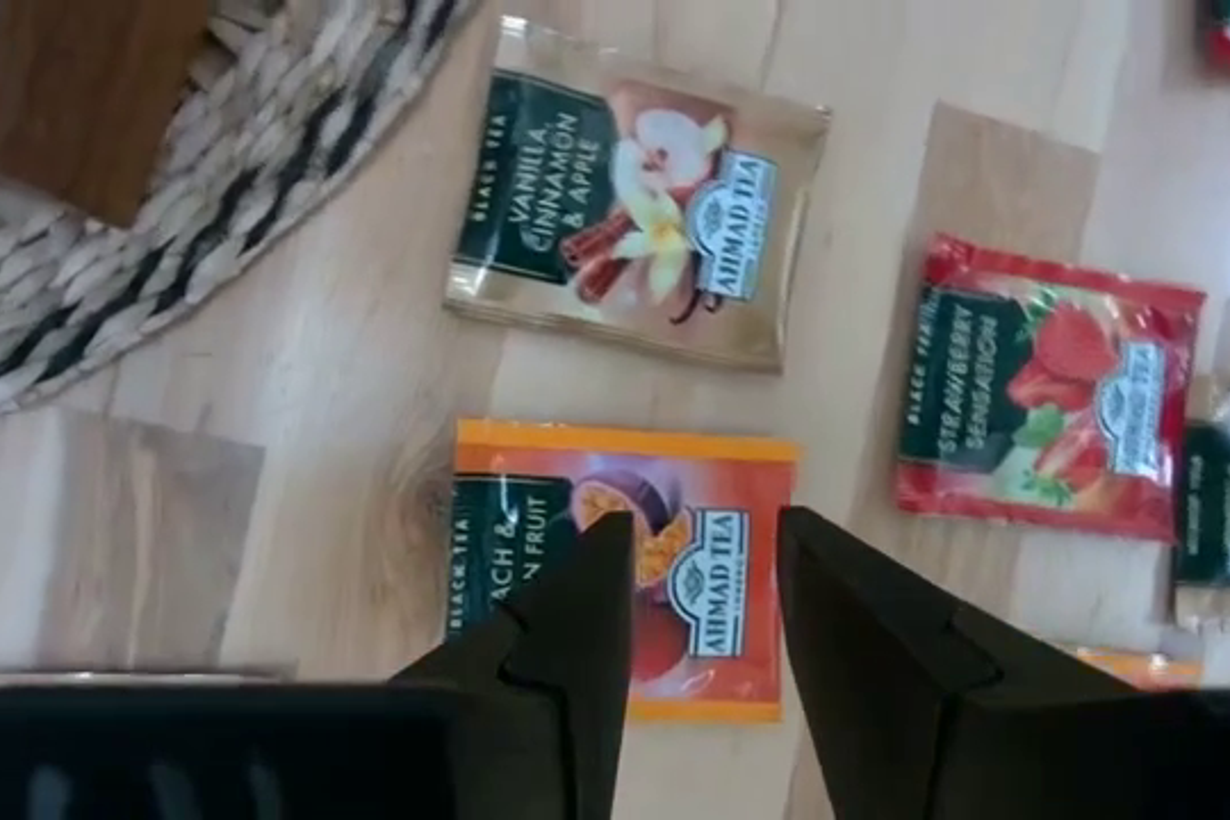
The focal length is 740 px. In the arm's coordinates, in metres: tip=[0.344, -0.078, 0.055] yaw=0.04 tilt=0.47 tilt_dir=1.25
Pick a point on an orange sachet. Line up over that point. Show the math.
Orange sachet: at (714, 584)
Where the gripper would land: (646, 524)
Gap right in the image ~ 0.015 m
Gap up in the image ~ -0.014 m
Image right, in the arm's axes = (cos(yaw), sin(yaw)) = (cos(0.04), sin(0.04)) = (0.999, 0.040)
Image up, in the arm's axes = (-sin(yaw), cos(yaw)) = (-0.040, 0.999)
Move = gap right * image right + gap up * image up = 0.015 * (0.999, 0.040) + (-0.014) * (-0.040, 0.999) = (0.016, -0.013) m
New position = tip + move = (0.344, -0.078) + (0.016, -0.013) = (0.360, -0.091) m
Distance to move = sqrt(0.016**2 + (-0.013)**2) = 0.021 m
Lined up already (within 0.02 m)? 0.021 >= 0.02, so no
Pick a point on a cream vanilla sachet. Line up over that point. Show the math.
Cream vanilla sachet: at (636, 192)
Where the gripper would land: (646, 524)
Gap right in the image ~ -0.004 m
Gap up in the image ~ 0.073 m
Image right, in the arm's axes = (cos(yaw), sin(yaw)) = (cos(0.04), sin(0.04)) = (0.999, 0.040)
Image up, in the arm's axes = (-sin(yaw), cos(yaw)) = (-0.040, 0.999)
Move = gap right * image right + gap up * image up = -0.004 * (0.999, 0.040) + 0.073 * (-0.040, 0.999) = (-0.007, 0.073) m
New position = tip + move = (0.344, -0.078) + (-0.007, 0.073) = (0.337, -0.005) m
Distance to move = sqrt((-0.007)**2 + 0.073**2) = 0.073 m
Lined up already (within 0.02 m)? 0.073 >= 0.02, so no
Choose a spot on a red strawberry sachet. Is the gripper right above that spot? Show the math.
Red strawberry sachet: at (1048, 388)
Where the gripper would land: (646, 524)
Gap right in the image ~ 0.099 m
Gap up in the image ~ 0.032 m
Image right, in the arm's axes = (cos(yaw), sin(yaw)) = (cos(0.04), sin(0.04)) = (0.999, 0.040)
Image up, in the arm's axes = (-sin(yaw), cos(yaw)) = (-0.040, 0.999)
Move = gap right * image right + gap up * image up = 0.099 * (0.999, 0.040) + 0.032 * (-0.040, 0.999) = (0.098, 0.036) m
New position = tip + move = (0.344, -0.078) + (0.098, 0.036) = (0.442, -0.042) m
Distance to move = sqrt(0.098**2 + 0.036**2) = 0.104 m
Lined up (within 0.02 m)? 0.104 >= 0.02, so no
